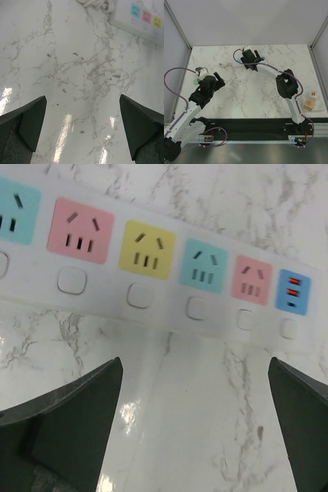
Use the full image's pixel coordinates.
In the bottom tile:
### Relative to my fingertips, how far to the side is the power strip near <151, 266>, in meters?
From here, 0.029m left.

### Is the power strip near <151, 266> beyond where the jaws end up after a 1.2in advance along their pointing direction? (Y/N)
Y

